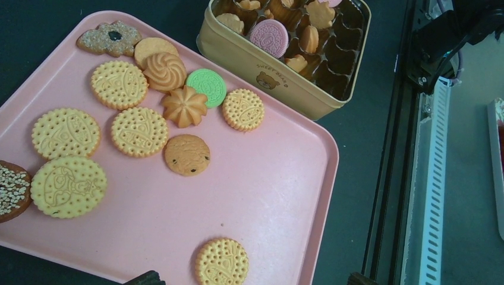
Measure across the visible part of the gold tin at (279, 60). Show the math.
Actual span ≈ 18.2 cm
Edges: (211, 60), (361, 60)
Span in pixels = 361 - 211 = 150 px
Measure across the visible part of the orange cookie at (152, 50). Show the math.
Actual span ≈ 4.0 cm
Edges: (134, 57), (171, 43)
Span in pixels = sqrt((171 - 134)^2 + (57 - 43)^2) = 40 px
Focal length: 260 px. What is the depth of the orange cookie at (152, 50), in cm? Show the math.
Depth = focal length * actual span / span in pixels = 260 * 4.0 / 40 = 26.0 cm
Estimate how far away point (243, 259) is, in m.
0.24
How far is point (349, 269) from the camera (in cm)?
29.6
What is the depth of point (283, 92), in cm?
30.1
